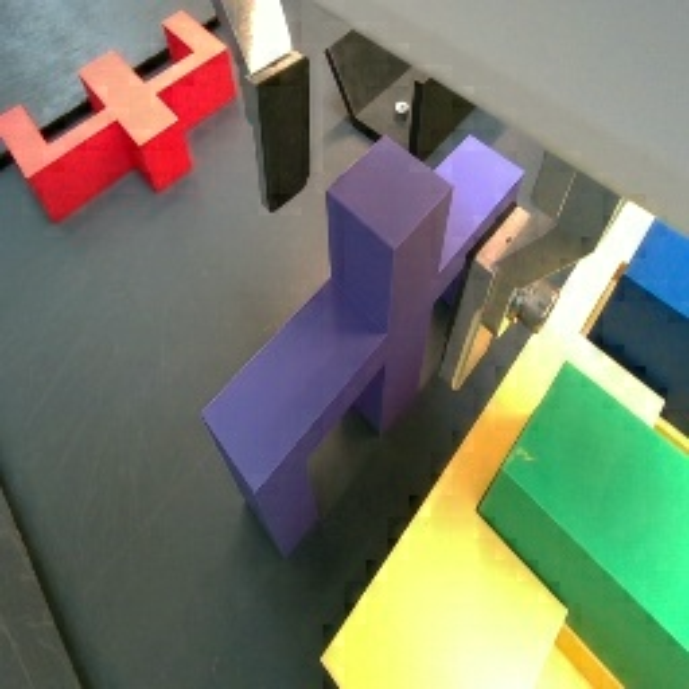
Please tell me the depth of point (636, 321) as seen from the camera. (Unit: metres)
0.149 m

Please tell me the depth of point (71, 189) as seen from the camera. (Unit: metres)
0.285 m

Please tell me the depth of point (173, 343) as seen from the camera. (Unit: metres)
0.240 m

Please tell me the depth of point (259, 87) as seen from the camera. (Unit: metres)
0.120 m

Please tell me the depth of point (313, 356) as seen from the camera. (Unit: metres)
0.152 m

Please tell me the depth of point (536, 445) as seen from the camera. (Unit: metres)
0.119 m

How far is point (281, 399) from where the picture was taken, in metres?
0.145 m

